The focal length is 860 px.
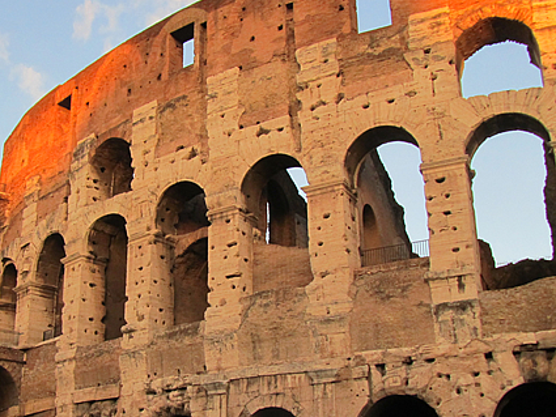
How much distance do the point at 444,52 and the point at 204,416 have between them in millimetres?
7841

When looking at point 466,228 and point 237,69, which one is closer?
point 466,228

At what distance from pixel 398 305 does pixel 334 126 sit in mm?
3725

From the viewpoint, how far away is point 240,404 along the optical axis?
15261 millimetres

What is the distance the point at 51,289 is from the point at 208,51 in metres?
7.13

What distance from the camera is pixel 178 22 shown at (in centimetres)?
1942

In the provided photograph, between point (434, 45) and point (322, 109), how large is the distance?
2299 millimetres

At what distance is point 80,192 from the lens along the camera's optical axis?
790 inches

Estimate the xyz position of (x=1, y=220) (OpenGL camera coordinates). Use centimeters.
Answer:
(-766, -31, -2327)

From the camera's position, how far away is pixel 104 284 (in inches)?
764

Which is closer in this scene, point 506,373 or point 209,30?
point 506,373

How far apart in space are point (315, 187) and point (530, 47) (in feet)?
14.7

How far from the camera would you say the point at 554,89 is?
48.2 ft

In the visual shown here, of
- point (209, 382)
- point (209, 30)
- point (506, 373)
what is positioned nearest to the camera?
point (506, 373)

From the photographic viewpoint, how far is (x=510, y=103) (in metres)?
14.9

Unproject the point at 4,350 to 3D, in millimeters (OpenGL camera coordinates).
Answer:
(-6401, -3331, -19468)

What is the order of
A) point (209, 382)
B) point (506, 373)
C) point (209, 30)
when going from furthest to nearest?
point (209, 30) > point (209, 382) > point (506, 373)

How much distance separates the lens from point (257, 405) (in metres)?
15.1

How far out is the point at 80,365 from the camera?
18.3 meters

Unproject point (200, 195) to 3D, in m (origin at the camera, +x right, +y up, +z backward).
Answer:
(-1.91, 0.32, -21.13)

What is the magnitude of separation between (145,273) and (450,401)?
707 cm

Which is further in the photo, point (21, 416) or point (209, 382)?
point (21, 416)

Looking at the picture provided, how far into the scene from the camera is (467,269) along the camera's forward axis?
46.2ft
